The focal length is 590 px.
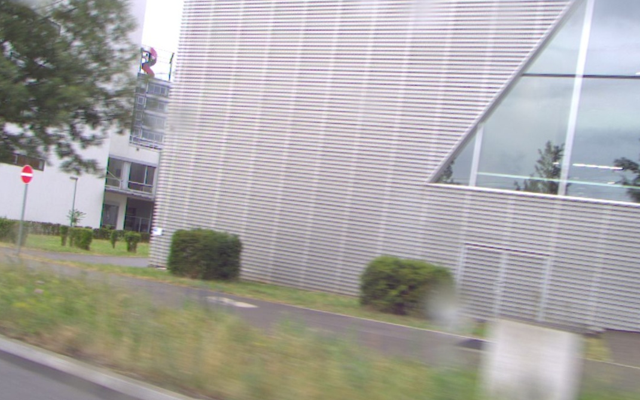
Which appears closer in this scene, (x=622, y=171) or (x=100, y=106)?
(x=100, y=106)

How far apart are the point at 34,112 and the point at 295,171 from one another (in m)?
9.84

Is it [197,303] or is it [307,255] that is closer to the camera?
[197,303]

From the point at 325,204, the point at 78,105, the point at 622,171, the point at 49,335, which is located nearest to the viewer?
the point at 49,335

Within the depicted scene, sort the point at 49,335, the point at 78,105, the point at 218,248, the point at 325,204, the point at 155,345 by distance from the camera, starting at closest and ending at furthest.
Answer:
the point at 155,345 → the point at 49,335 → the point at 78,105 → the point at 218,248 → the point at 325,204

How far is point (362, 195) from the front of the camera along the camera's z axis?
61.2 feet

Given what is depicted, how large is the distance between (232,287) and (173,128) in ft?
26.5

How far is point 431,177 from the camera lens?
17.7 metres

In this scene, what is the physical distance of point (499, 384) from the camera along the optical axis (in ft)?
16.7

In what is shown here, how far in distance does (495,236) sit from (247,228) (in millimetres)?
8301

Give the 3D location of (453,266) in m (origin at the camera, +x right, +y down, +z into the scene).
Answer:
(3.93, 1.88, 17.05)

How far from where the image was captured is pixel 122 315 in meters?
7.55

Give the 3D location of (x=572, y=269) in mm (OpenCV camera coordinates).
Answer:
(6855, 1801, 15671)

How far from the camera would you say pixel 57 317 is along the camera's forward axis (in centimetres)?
771

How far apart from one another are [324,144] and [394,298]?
285 inches

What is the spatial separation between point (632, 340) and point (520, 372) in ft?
30.1

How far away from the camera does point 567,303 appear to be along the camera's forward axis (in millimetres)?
15591

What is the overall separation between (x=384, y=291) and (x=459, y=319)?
3.43 metres

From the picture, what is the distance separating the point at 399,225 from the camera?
1795cm

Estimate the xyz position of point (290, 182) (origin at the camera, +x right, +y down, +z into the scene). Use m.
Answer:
(-0.95, -0.53, 19.76)

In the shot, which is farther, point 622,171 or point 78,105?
point 622,171

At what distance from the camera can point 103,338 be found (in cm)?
720

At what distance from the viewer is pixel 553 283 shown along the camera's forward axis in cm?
1580
